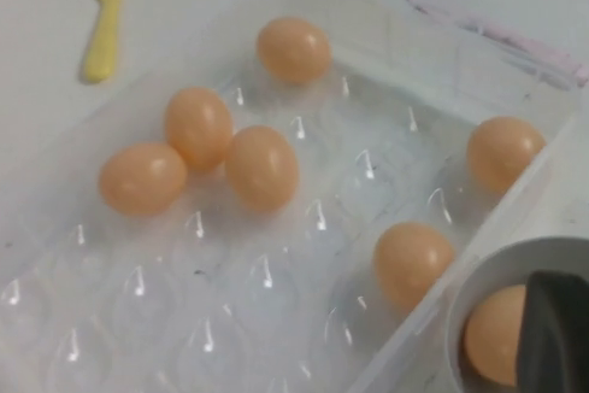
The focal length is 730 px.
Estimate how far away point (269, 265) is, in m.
0.42
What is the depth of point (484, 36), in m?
0.55
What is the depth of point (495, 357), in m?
0.33
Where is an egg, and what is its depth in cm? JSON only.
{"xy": [142, 180], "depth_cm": 42.3}
